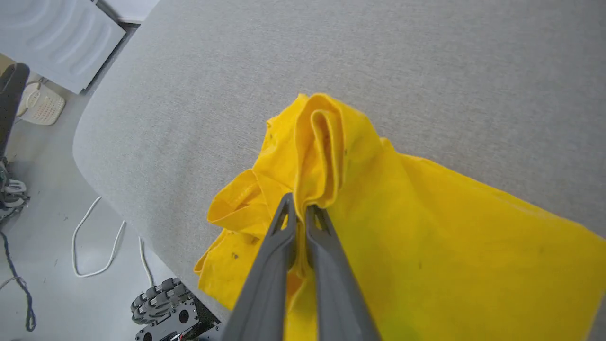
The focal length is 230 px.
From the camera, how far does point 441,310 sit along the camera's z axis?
0.140 meters

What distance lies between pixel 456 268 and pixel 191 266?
24.7 cm

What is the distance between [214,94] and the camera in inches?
11.66

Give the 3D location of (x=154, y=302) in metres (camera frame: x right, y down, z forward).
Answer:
(-0.275, 0.250, 0.426)

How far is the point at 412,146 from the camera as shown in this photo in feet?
0.625

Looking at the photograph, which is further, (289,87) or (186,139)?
(186,139)

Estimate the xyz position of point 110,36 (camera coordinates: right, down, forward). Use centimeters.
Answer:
(-101.6, -70.4, 119.0)

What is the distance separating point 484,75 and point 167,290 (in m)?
0.573

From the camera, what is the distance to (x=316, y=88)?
0.802ft

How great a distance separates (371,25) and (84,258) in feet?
3.542

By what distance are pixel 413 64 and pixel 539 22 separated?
0.116m

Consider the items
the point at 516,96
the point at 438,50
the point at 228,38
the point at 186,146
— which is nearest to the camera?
the point at 516,96

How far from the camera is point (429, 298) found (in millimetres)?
142

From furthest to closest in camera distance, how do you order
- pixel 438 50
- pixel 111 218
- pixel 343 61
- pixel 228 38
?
pixel 111 218 → pixel 228 38 → pixel 343 61 → pixel 438 50

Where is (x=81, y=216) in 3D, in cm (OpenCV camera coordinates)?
(-83.0, 17.8, 84.8)

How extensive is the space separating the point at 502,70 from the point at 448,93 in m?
0.048

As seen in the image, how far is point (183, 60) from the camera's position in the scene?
354 mm

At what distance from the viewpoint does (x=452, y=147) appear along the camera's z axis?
0.181 metres

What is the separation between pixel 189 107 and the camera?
30.5 centimetres

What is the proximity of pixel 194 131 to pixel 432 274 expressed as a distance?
0.283 metres

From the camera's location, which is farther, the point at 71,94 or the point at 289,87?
the point at 71,94

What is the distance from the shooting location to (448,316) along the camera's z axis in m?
0.139
